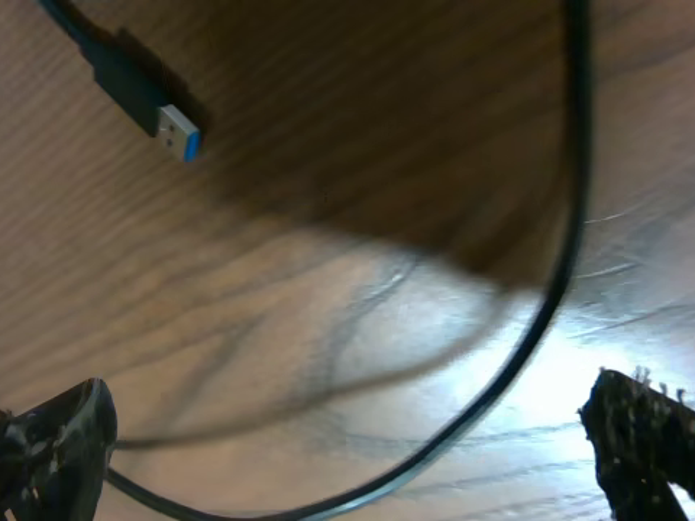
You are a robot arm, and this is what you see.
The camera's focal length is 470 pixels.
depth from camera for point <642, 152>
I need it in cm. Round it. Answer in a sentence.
Point <642, 152> is at a depth of 12 centimeters.
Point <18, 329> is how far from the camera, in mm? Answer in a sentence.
The depth of point <18, 329> is 188 millimeters.
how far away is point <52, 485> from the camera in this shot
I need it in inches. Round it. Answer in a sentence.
Measured from the camera, point <52, 485> is 3 inches away.
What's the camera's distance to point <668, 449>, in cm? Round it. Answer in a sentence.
The depth of point <668, 449> is 7 centimeters.
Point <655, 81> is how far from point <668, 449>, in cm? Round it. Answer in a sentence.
The distance from point <668, 449> to point <655, 81> is 9 centimeters.
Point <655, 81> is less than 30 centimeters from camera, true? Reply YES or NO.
YES
